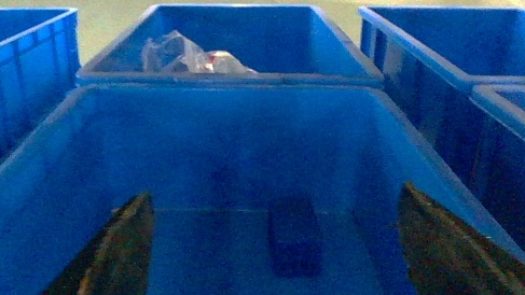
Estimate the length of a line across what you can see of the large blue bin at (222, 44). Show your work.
Actual span ≈ 34.5 cm
Edges: (109, 44), (354, 46)
Span in the image = √((354 - 109)² + (46 - 44)²) = 245 px
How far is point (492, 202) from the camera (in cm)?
43.0
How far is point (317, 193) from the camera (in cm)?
49.8
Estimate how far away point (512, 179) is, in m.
0.40
